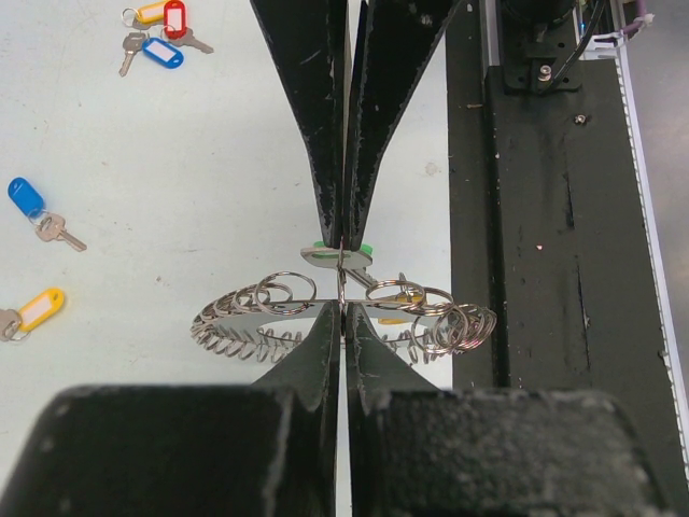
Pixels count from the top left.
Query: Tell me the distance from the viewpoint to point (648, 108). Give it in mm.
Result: about 385 mm
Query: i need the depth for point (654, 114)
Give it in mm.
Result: about 383 mm
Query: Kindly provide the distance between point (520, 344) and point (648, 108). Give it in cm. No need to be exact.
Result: about 26 cm
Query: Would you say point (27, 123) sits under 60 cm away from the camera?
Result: yes
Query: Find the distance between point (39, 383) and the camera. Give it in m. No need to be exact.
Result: about 0.34 m
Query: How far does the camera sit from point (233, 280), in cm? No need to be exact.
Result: about 36 cm
